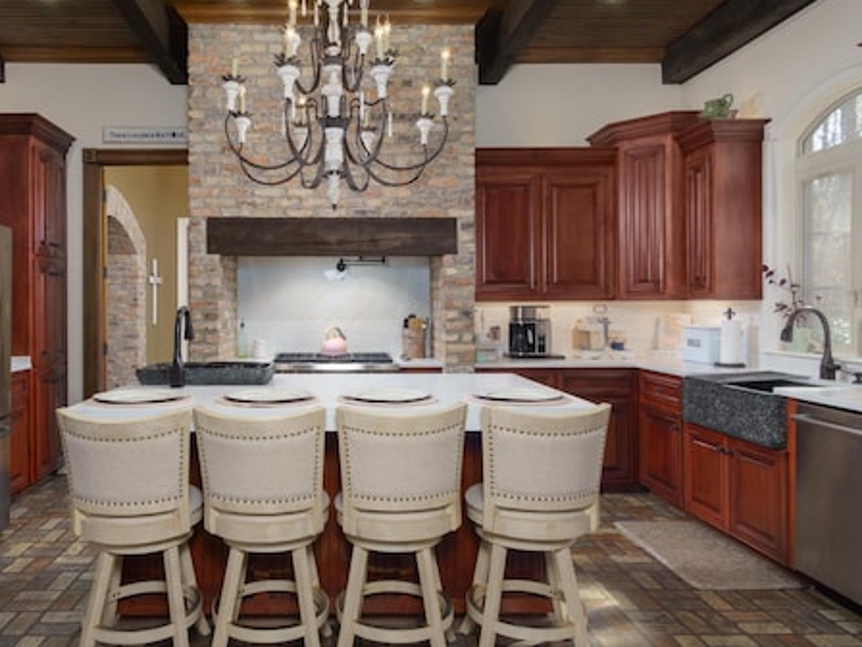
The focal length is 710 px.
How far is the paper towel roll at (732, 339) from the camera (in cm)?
459.4
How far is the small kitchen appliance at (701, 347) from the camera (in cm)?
476.2
